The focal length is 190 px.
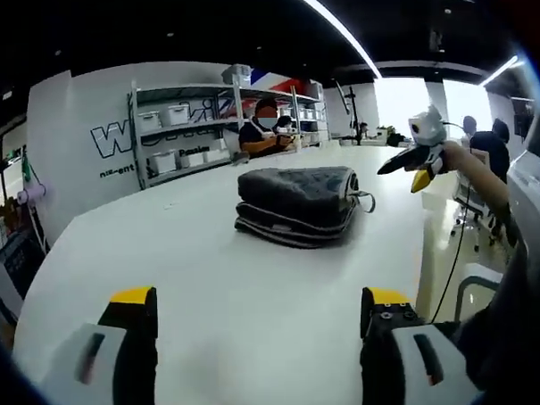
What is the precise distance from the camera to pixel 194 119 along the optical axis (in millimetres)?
2624

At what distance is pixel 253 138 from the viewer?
160.5 centimetres

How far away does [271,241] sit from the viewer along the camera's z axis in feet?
0.894

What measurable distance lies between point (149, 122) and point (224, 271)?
7.315ft

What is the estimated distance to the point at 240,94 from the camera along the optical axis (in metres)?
2.833

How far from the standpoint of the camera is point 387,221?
270mm

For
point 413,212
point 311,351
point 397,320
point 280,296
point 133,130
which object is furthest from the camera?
point 133,130

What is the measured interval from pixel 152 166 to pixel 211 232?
2376 millimetres

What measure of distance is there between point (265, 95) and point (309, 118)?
1.317 metres

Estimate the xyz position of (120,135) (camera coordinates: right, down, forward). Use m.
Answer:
(-2.004, -0.909, 1.801)

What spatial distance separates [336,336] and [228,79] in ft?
10.908

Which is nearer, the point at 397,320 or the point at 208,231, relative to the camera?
the point at 397,320

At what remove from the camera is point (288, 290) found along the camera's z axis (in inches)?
6.99

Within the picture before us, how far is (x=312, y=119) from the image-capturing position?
417.8 cm

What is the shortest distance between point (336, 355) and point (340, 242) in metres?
0.164

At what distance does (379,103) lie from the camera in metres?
4.614

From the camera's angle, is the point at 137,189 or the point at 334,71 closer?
the point at 137,189

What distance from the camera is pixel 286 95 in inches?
135.17

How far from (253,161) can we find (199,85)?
1.713 meters

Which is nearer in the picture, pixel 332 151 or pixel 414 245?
pixel 414 245

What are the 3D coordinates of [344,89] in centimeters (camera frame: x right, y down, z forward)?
(261.6, -392.2, 531.0)

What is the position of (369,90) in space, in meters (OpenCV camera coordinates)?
(3.251, -3.662, 4.723)

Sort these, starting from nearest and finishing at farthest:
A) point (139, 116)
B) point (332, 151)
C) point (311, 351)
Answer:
point (311, 351), point (332, 151), point (139, 116)
